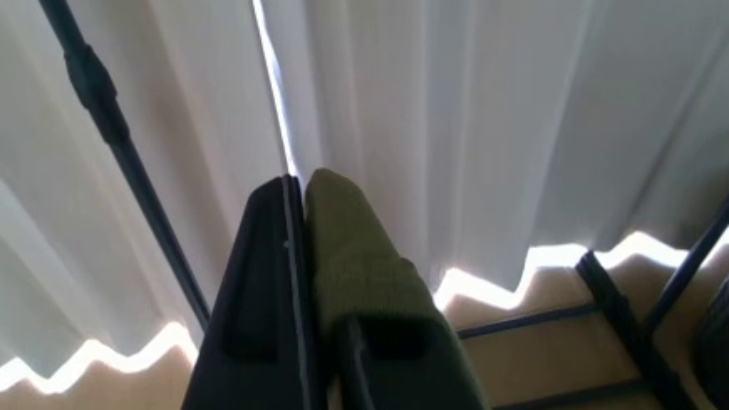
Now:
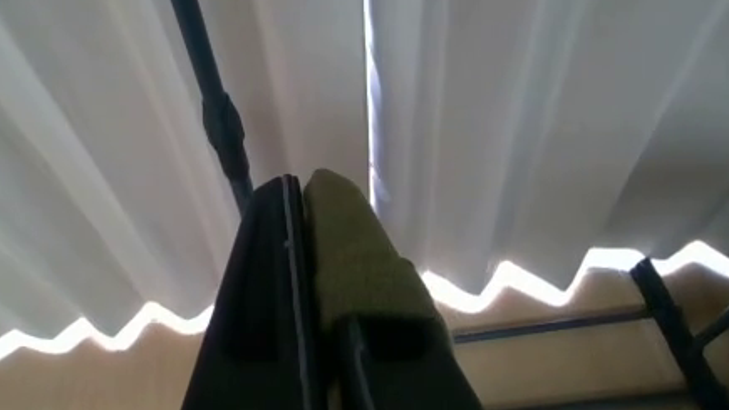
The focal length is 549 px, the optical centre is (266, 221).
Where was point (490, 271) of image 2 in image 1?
[436, 280]
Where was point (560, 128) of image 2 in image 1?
[475, 110]
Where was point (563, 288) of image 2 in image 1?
[512, 290]
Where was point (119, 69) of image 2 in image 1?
[15, 67]
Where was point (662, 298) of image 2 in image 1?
[609, 291]
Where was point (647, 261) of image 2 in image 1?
[591, 255]
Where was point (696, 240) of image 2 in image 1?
[635, 230]
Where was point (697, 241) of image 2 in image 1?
[637, 232]
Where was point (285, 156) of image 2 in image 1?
[203, 156]
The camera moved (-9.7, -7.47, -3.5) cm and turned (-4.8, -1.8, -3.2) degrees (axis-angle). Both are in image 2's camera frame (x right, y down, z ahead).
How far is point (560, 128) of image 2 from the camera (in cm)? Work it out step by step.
Same point in image 1: (475, 110)
Lens distortion: small
With the camera's turn undone = (475, 110) rotated by (4.8, 1.8, 3.2) degrees = (507, 72)
Shift in y = 72 - 128 = -56 px
Pixels from centre = 72 - 221 = -149 px
Depth = (focal length * move down - pixels from centre * move ahead) / shift = (549 * (-7.47) - (-149) * (-3.5)) / (-56) = (-4101.03 - 521.5) / (-56) = -4622.53 / (-56) = 82.5 cm
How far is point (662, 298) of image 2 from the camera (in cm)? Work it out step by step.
Same point in image 1: (609, 291)
Lens distortion: small
With the camera's turn undone = (609, 291) rotated by (4.8, 1.8, 3.2) degrees = (627, 265)
Shift in x = 627 - 662 = -35 px
Pixels from centre = 627 - 266 = 361 px
Depth = (focal length * move right - pixels from centre * move ahead) / shift = (549 * (-9.7) - 361 * (-3.5)) / (-35) = (-5325.3 - (-1263.5)) / (-35) = -4061.8 / (-35) = 116.1 cm
